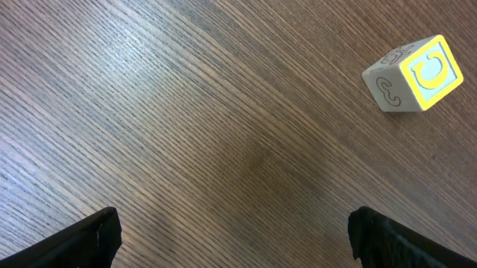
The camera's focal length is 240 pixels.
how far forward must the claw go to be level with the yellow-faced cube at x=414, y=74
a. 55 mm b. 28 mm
a.
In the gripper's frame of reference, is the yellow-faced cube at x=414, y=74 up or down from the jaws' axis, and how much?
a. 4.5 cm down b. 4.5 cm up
b.
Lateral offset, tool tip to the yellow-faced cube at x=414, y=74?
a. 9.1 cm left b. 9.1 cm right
b.
